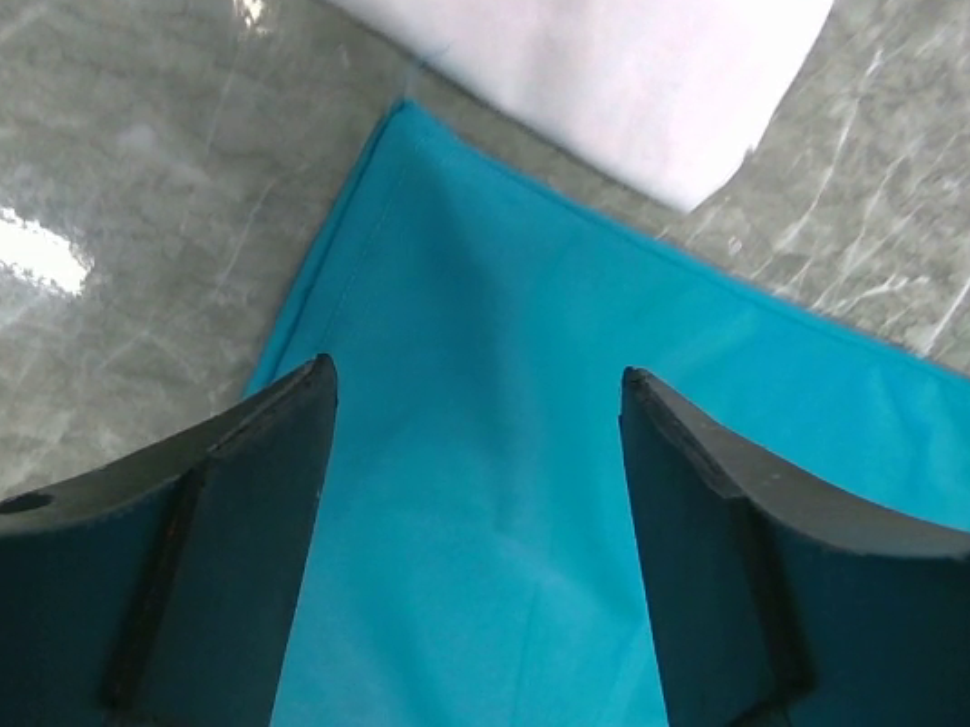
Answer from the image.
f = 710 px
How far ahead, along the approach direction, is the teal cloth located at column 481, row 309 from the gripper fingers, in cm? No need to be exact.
7 cm.

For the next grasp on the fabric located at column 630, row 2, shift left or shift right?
Right.

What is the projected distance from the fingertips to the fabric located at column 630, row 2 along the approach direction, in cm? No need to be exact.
11 cm.

